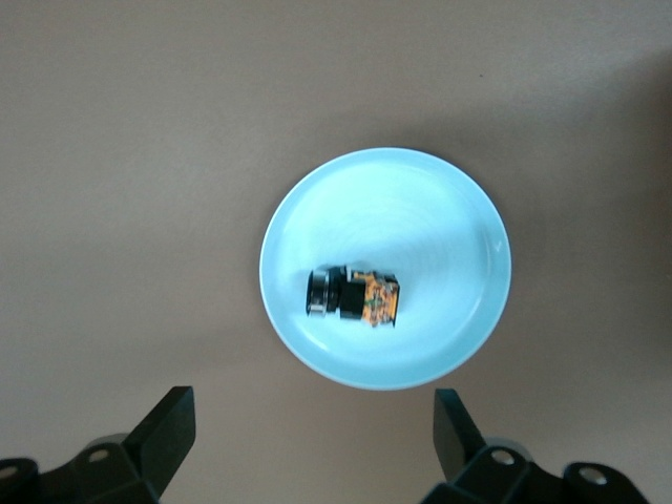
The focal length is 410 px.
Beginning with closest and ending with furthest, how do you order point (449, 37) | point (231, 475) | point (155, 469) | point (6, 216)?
point (155, 469), point (449, 37), point (6, 216), point (231, 475)

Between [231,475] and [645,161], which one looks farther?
[231,475]

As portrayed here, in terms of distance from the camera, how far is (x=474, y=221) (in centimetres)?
29.9

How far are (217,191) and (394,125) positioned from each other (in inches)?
5.51

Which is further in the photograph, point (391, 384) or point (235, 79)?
point (391, 384)

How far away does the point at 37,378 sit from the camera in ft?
1.145

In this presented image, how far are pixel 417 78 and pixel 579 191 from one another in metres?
0.147

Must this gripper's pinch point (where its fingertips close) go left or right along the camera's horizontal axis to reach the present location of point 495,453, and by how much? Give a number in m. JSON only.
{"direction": "right", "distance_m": 0.051}

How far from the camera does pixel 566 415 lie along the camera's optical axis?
0.347 meters

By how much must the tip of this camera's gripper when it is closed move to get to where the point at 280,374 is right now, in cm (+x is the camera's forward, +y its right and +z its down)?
(17.9, -3.9, 3.7)

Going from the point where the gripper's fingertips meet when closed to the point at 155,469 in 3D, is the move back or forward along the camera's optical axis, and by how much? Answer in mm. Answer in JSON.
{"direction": "back", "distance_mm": 45}

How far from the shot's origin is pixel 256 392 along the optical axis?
34.8 centimetres

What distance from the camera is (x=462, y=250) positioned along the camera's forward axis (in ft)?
1.013

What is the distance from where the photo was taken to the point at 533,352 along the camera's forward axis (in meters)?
0.334

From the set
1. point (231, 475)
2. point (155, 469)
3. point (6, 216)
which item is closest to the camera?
point (155, 469)

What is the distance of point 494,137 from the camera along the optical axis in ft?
0.965

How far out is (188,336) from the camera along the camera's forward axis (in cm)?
33.7

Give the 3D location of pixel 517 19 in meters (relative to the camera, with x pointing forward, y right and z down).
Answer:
(0.275, 0.121, -0.162)

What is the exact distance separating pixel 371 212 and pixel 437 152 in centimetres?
6.5

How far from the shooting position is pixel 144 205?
311mm

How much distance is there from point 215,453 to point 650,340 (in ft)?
1.253

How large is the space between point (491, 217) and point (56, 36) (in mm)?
333

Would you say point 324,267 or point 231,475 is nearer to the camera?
point 324,267

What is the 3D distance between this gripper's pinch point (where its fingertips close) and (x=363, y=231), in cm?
16.8

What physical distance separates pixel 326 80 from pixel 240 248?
14.0cm

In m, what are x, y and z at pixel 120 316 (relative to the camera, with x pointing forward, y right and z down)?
(0.334, -0.181, 0.050)

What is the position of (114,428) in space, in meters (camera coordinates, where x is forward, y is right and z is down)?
(0.360, -0.200, 0.154)
